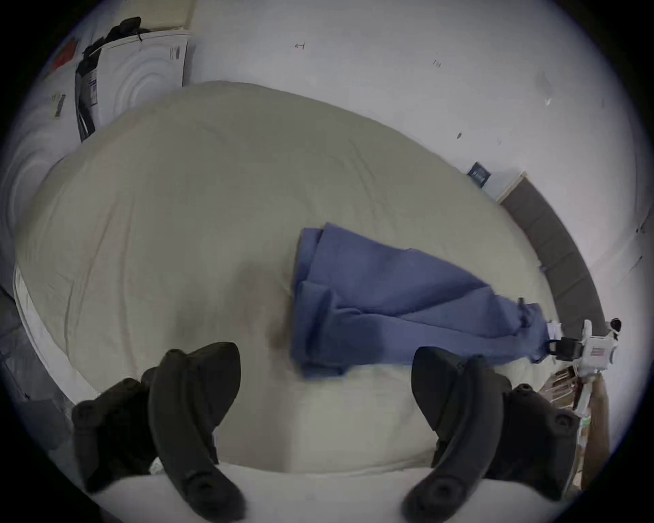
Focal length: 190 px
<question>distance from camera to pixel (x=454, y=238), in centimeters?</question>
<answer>34.6 centimeters</answer>
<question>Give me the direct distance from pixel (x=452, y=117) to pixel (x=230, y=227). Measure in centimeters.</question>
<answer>121.0 centimeters</answer>
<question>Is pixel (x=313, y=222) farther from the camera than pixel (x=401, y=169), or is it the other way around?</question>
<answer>pixel (x=401, y=169)</answer>
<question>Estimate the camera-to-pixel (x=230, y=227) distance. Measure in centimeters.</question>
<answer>18.3 centimeters</answer>
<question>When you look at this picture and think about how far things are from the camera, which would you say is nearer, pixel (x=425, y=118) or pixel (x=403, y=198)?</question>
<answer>pixel (x=403, y=198)</answer>
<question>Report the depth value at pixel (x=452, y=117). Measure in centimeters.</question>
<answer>70.7 centimeters</answer>
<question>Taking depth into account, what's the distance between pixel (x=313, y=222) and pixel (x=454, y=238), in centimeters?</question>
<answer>30.8 centimeters</answer>
